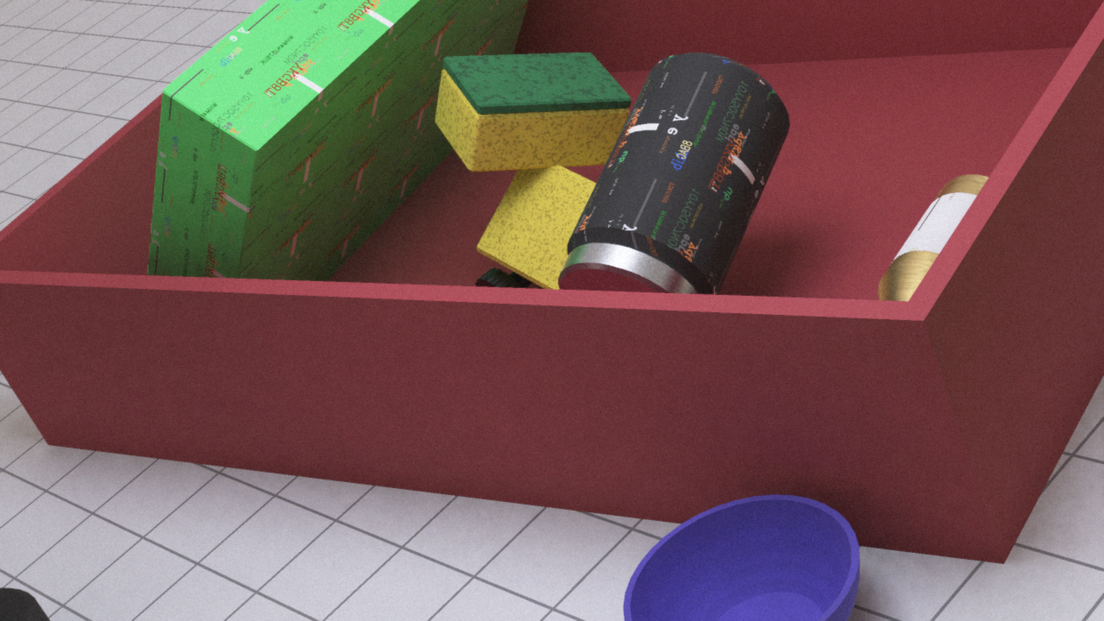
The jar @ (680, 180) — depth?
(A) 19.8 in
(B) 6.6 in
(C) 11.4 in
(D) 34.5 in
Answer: (D) 34.5 in
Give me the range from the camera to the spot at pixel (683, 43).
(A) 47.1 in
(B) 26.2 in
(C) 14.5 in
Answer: (A) 47.1 in
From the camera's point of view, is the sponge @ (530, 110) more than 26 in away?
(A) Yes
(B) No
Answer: (A) Yes
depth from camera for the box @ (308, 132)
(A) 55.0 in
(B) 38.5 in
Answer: (B) 38.5 in
